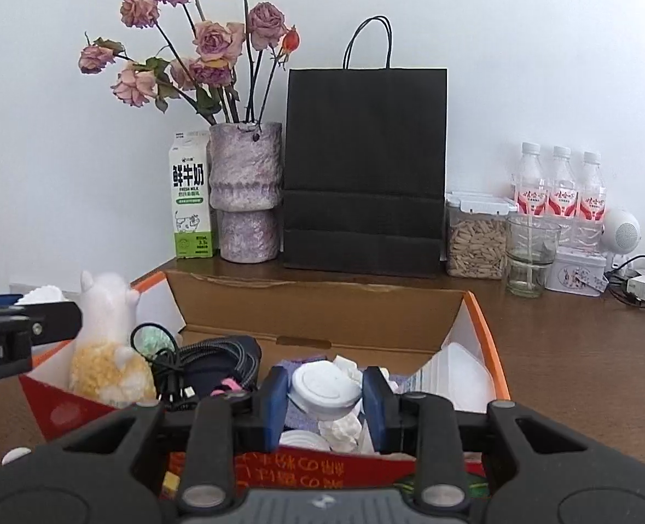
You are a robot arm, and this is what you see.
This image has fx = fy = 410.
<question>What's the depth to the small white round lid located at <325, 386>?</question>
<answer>5.2 in, roughly.</answer>
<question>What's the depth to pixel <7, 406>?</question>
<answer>11.2 in, roughly.</answer>
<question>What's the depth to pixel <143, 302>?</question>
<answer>15.3 in, roughly.</answer>
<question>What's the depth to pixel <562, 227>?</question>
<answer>24.3 in, roughly.</answer>
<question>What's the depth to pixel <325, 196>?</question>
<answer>25.1 in, roughly.</answer>
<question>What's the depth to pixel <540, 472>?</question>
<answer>2.2 in, roughly.</answer>
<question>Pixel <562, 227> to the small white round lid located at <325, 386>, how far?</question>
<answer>About 25.4 in.</answer>
